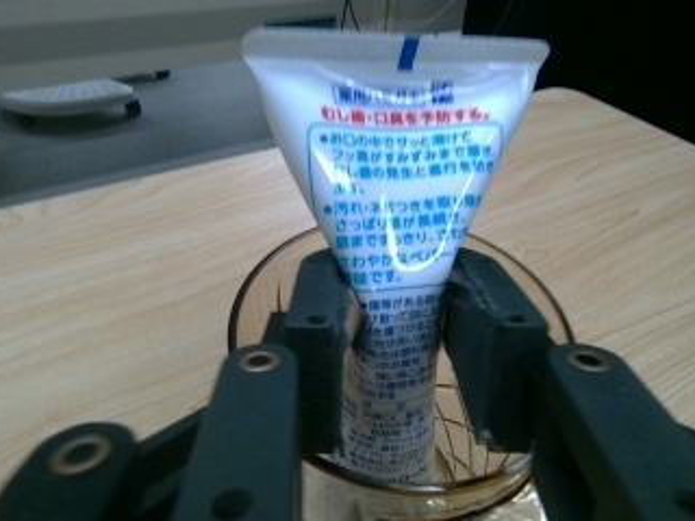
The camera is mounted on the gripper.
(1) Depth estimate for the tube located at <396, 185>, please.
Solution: Looks like 3.5 inches.
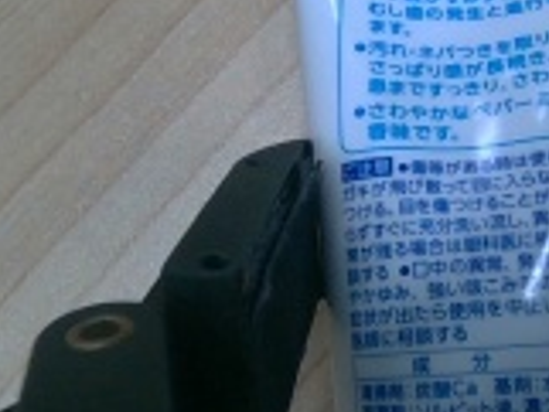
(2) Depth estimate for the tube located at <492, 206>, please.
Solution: Looks like 3.6 inches.
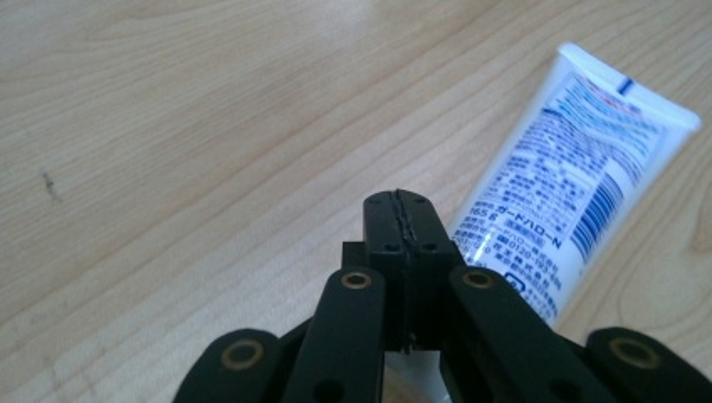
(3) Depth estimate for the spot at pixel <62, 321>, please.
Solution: Looks like 4.9 inches.
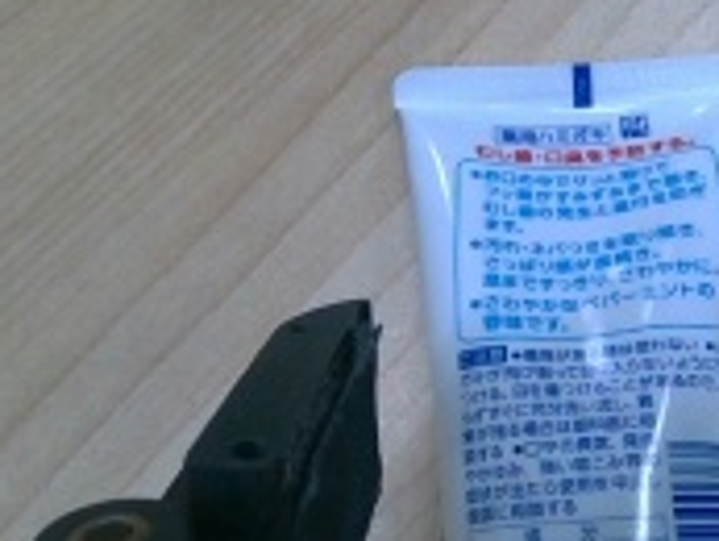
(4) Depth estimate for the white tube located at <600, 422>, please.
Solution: Looks like 4.6 inches.
